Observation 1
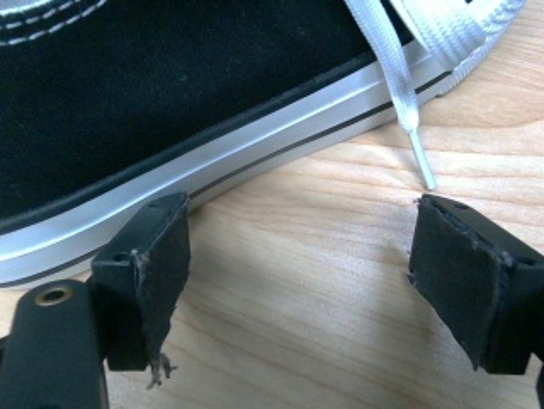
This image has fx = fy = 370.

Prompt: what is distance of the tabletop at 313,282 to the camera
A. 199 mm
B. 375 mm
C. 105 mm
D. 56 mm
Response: C.

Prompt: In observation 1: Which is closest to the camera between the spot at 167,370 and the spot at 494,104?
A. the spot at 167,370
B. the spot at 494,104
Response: A.

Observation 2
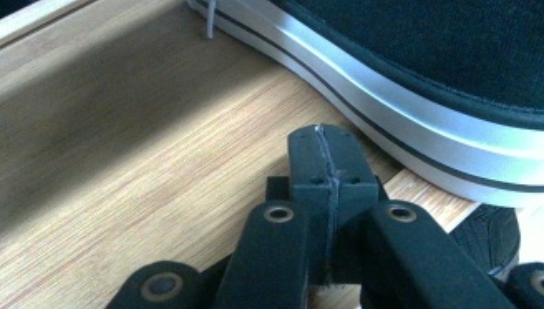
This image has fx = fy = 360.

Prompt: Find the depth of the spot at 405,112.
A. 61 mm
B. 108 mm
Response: B.

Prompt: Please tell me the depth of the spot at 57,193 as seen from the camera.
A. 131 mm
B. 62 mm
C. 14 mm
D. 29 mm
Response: A.

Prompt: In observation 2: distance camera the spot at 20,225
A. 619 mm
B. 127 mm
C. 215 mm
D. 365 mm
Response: B.

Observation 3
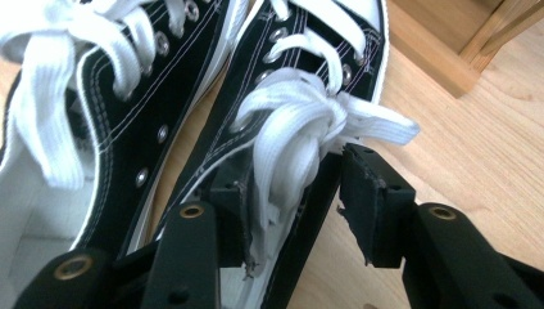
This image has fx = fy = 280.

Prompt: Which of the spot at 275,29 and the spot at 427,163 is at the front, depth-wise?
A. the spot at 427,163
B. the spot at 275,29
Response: B.

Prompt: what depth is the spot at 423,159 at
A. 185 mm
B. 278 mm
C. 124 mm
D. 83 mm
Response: A.

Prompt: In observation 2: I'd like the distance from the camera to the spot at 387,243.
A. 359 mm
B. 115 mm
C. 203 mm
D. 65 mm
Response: D.

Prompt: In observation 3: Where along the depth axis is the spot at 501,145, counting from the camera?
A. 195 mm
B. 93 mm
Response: A.

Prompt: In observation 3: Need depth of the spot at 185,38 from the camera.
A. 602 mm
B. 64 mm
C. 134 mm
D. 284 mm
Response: C.

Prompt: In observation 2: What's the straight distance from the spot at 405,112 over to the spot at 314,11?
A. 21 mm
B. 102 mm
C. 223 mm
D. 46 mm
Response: D.

